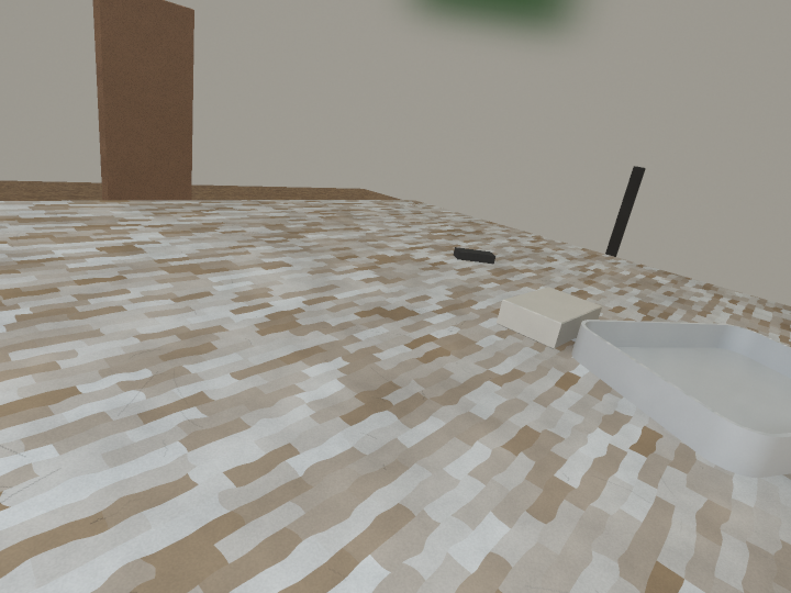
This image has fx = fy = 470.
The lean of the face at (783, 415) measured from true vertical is 90°.
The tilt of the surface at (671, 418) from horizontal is 90°.
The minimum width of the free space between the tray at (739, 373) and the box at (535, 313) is 0.9 centimetres.
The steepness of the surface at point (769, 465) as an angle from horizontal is 90°.
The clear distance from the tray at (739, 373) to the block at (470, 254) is 22.1 centimetres.
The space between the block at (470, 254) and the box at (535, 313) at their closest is 14.2 centimetres.
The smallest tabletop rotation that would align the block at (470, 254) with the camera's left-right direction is 7°.
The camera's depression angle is 20°.
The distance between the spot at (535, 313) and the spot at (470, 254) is 21.7 centimetres.
